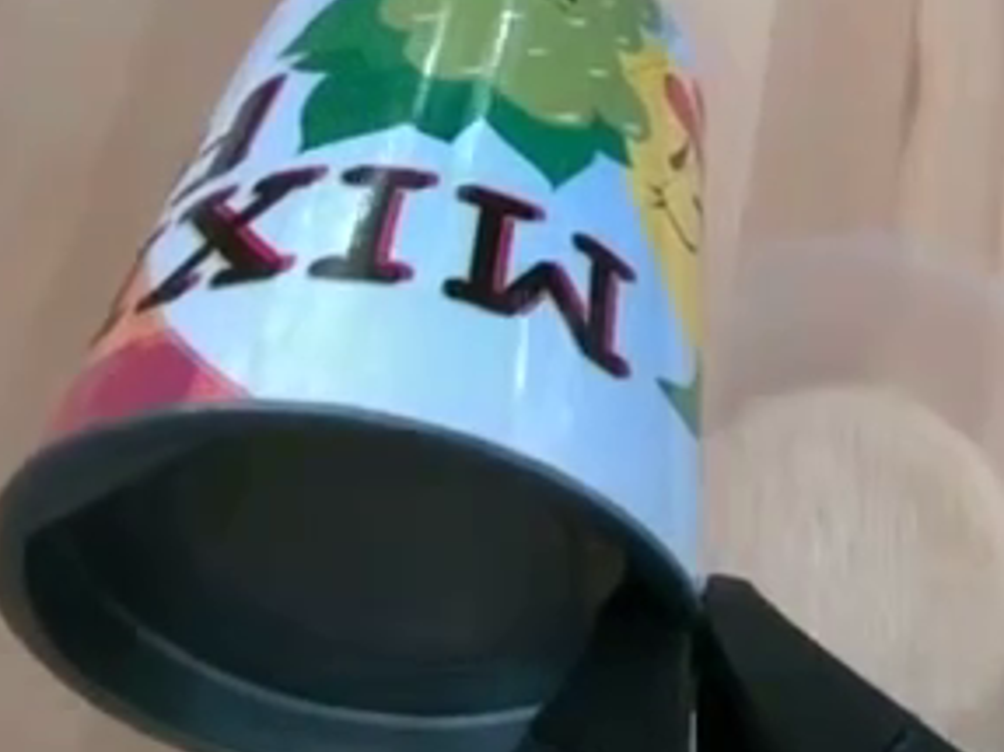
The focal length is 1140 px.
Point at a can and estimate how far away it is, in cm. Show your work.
Pixel: (362, 473)
Endpoints: (159, 217), (697, 515)
Apparent size = √((697 - 159)² + (515 - 217)²) = 615 px
Physical size ≈ 6.1 cm
Distance = focal length × physical size / apparent size = 1140 × 6.1 / 615 = 11.3 cm
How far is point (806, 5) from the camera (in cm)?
38.3
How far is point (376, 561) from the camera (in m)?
0.127
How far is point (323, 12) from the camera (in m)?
0.132
